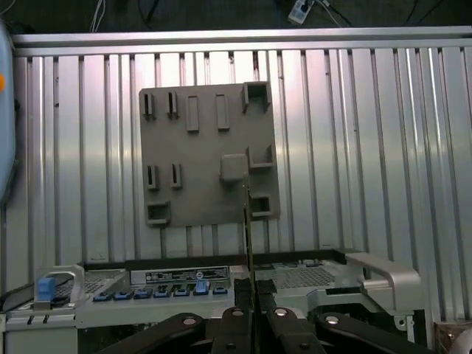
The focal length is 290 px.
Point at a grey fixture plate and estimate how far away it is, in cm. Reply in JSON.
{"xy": [206, 161], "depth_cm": 45.0}
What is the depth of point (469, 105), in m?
0.49
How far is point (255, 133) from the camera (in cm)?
45.8
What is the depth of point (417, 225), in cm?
46.9
